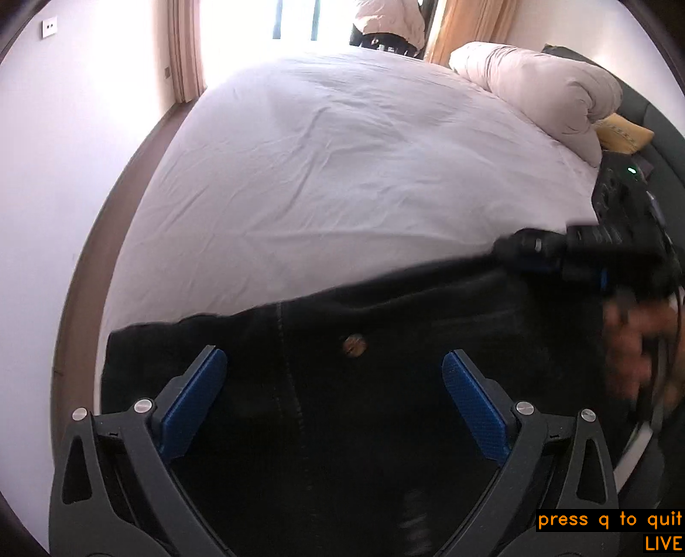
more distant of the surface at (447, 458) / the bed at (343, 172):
the bed at (343, 172)
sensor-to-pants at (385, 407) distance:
12.1cm
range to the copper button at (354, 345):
13.7cm
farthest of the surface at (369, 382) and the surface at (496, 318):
the surface at (496, 318)
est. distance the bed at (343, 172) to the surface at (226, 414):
20.4cm
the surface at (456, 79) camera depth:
80.6cm
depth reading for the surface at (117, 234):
94.3cm
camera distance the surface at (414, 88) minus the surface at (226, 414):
37.9cm
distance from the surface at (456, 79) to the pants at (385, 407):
125.7cm
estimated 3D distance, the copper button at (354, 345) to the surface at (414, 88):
63.5cm
